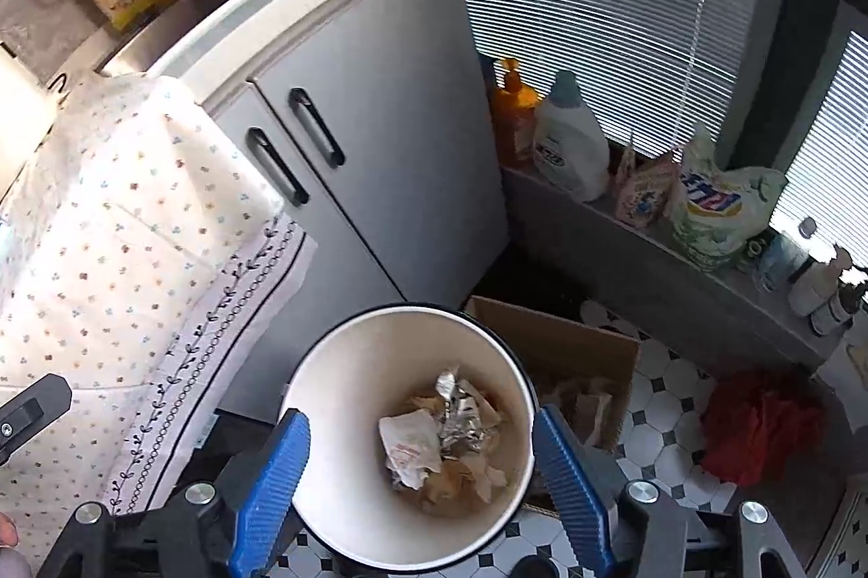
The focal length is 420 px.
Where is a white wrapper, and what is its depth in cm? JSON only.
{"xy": [412, 445], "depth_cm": 51.3}
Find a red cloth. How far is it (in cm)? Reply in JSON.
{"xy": [756, 435], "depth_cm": 60.5}
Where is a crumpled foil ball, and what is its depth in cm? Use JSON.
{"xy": [459, 422], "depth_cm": 52.2}
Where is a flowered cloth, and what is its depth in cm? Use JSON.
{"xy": [136, 246], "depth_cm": 30.2}
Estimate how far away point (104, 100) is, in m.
0.294
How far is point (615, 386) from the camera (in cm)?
65.3
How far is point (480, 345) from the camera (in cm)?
36.2
